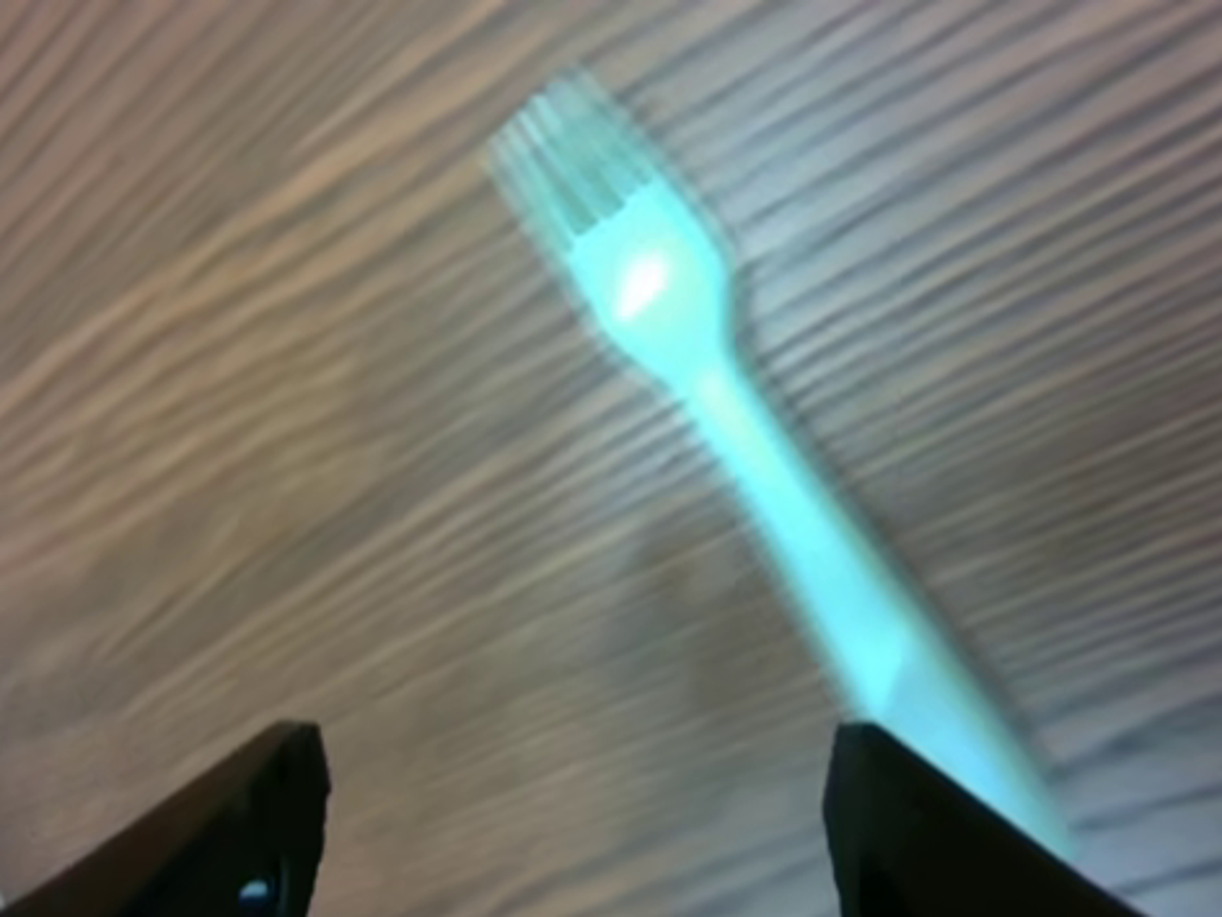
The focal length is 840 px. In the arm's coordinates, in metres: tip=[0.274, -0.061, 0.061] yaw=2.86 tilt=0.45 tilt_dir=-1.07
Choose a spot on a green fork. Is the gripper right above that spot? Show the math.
Green fork: at (612, 218)
Spot straight below the gripper: (684, 602)
Offset right in the image ≈ -0.014 m
Offset up in the image ≈ 0.073 m
Image right, in the arm's axes = (cos(yaw), sin(yaw)) = (cos(2.86), sin(2.86)) = (-0.961, 0.278)
Image up, in the arm's axes = (-sin(yaw), cos(yaw)) = (-0.278, -0.961)
Move = offset right × image right + offset up × image up = -0.014 × (-0.961, 0.278) + 0.073 × (-0.278, -0.961) = (-0.007, -0.074) m
New position = tip + move = (0.274, -0.061) + (-0.007, -0.074) = (0.267, -0.135) m
Length of the move = √((-0.007)² + (-0.074)²) = 0.074 m
Lined up (within 0.02 m)? 0.074 ≥ 0.02, so no
